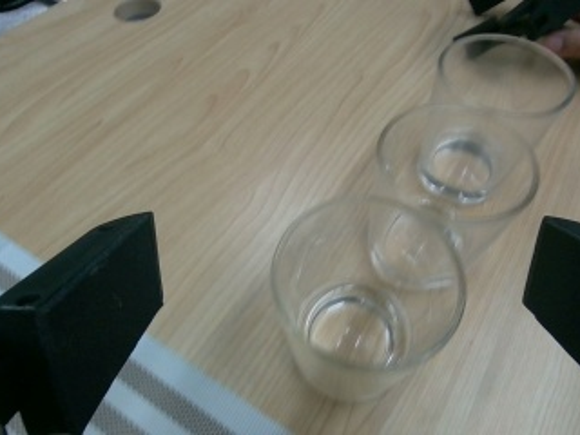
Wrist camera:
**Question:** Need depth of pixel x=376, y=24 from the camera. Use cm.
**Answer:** Approximately 39.6 cm.

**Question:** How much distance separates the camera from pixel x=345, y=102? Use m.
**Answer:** 0.330 m, roughly.

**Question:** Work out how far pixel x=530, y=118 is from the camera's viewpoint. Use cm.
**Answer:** 19.5 cm from the camera.

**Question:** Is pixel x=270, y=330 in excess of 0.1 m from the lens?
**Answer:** yes

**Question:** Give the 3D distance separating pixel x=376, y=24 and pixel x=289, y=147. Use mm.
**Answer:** Approximately 192 mm.

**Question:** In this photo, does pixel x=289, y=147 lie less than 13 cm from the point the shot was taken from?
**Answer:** no

